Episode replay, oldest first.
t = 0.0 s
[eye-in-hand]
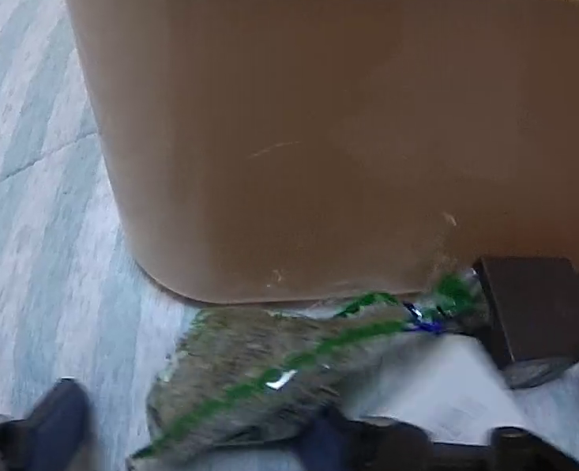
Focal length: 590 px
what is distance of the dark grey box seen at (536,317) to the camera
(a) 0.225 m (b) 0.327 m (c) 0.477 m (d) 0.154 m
(d) 0.154 m
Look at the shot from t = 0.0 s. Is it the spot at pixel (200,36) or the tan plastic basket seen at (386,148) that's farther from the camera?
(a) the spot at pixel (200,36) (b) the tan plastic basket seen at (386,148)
(b) the tan plastic basket seen at (386,148)
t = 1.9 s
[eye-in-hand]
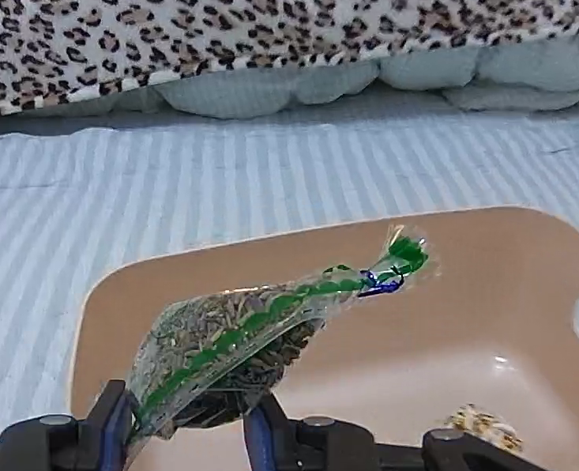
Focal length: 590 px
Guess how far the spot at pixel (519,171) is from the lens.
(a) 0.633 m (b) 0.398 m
(a) 0.633 m
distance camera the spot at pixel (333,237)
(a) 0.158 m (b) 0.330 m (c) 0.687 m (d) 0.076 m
(b) 0.330 m
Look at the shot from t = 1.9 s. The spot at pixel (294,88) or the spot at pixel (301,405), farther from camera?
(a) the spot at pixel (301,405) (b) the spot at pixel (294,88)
(b) the spot at pixel (294,88)
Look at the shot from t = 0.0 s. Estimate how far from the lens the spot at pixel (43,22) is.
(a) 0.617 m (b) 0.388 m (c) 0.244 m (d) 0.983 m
(c) 0.244 m
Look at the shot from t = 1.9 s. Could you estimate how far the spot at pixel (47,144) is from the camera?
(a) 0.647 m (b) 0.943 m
(a) 0.647 m
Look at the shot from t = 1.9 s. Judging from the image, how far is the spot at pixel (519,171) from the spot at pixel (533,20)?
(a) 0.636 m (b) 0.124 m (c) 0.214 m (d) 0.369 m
(c) 0.214 m
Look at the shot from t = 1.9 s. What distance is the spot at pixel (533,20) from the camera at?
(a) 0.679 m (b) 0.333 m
(a) 0.679 m
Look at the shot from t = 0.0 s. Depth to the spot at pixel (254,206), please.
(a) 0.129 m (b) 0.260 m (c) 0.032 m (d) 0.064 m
(a) 0.129 m
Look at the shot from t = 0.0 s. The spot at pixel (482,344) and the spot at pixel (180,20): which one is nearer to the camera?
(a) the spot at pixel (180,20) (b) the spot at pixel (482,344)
(a) the spot at pixel (180,20)
